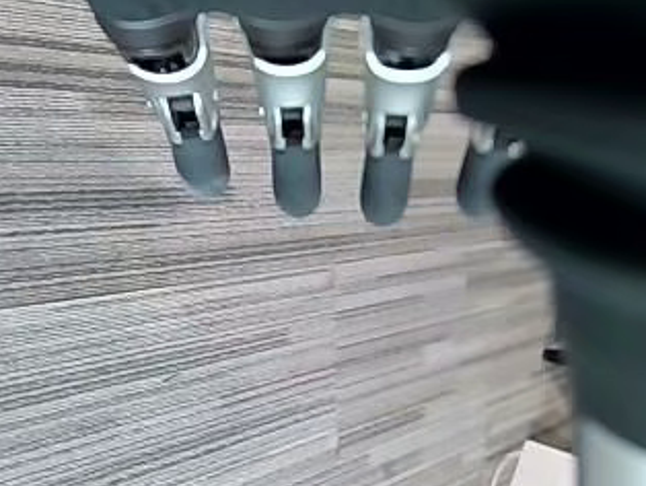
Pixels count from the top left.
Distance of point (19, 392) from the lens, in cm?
65.5 cm
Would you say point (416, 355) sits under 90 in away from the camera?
yes
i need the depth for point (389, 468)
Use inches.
40.2 in
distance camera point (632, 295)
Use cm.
5.8 cm
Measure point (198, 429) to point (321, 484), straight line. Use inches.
9.5 in
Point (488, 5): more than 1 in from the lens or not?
yes
